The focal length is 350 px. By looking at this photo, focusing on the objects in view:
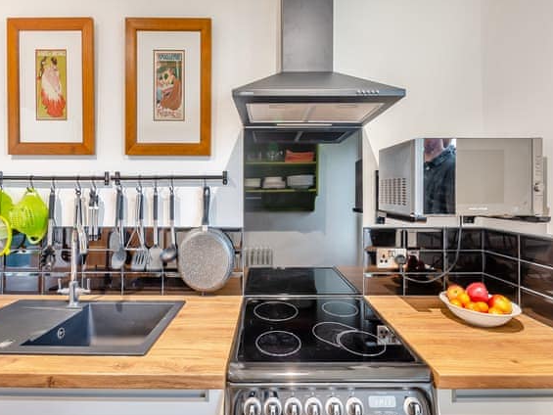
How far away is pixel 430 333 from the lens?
1.19 meters

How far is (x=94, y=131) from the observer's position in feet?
5.10

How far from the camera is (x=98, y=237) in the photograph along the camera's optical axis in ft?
5.10

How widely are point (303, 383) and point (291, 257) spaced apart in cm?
71

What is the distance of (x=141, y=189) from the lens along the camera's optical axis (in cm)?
157

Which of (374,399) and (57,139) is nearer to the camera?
(374,399)

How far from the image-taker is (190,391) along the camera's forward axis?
0.97 m

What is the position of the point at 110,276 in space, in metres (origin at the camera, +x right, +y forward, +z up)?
(-0.75, 1.57, -0.31)

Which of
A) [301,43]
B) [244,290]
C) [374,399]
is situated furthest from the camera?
[244,290]

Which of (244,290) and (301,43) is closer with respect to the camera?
(301,43)

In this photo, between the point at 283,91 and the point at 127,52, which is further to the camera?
the point at 127,52

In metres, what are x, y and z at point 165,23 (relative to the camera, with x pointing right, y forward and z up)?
(-0.49, 1.53, 0.81)

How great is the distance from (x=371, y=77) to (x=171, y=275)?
127 cm

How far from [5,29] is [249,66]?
1.11 metres

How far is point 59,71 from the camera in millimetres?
1539

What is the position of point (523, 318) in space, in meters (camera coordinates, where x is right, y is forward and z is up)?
(0.93, 1.35, -0.42)

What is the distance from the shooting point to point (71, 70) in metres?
1.54

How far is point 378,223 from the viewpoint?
1.60m

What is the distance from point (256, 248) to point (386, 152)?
70 cm

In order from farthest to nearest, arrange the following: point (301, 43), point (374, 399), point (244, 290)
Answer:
point (244, 290) > point (301, 43) > point (374, 399)

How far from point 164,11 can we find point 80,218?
100 cm

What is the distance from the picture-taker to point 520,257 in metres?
1.39

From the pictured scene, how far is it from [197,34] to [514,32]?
1307 millimetres
